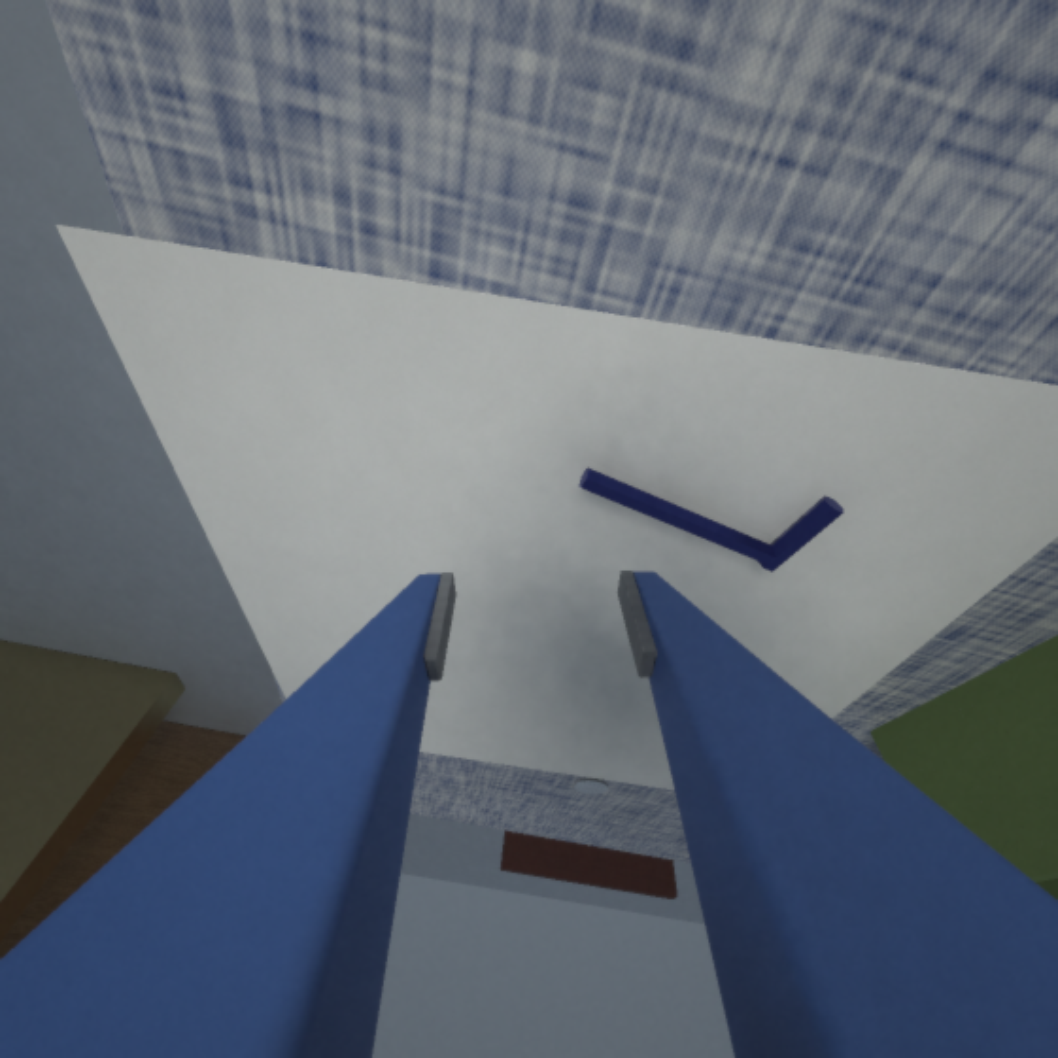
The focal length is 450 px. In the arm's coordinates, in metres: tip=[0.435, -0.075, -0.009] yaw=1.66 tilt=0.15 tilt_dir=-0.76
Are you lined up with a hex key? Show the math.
Hex key: pixel (713, 528)
Going straight down, the gripper lands at: (554, 422)
Offset right in the picture ≈ 0.055 m
Offset up in the picture ≈ -0.033 m
Picture right, in the arm's axes = (cos(yaw), sin(yaw)) = (cos(1.66), sin(1.66)) = (-0.089, 0.996)
Picture up, in the arm's axes = (-sin(yaw), cos(yaw)) = (-0.996, -0.089)
Move = offset right × picture right + offset up × picture up = 0.055 × (-0.089, 0.996) + (-0.033) × (-0.996, -0.089) = (0.028, 0.058) m
New position = tip + move = (0.435, -0.075) + (0.028, 0.058) = (0.463, -0.017) m
Length of the move = √(0.028² + 0.058²) = 0.064 m
Lined up (within 0.02 m)? 0.064 ≥ 0.02, so no
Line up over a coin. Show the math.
Coin: pixel (590, 786)
Going straight down, the gripper lands at: (554, 422)
Offset right in the picture ≈ 0.036 m
Offset up in the picture ≈ -0.282 m
Picture right, in the arm's axes = (cos(yaw), sin(yaw)) = (cos(1.66), sin(1.66)) = (-0.089, 0.996)
Picture up, in the arm's axes = (-sin(yaw), cos(yaw)) = (-0.996, -0.089)
Move = offset right × picture right + offset up × picture up = 0.036 × (-0.089, 0.996) + (-0.282) × (-0.996, -0.089) = (0.278, 0.061) m
New position = tip + move = (0.435, -0.075) + (0.278, 0.061) = (0.713, -0.014) m
Length of the move = √(0.278² + 0.061²) = 0.285 m
Already lined up (within 0.02 m)? 0.285 ≥ 0.02, so no
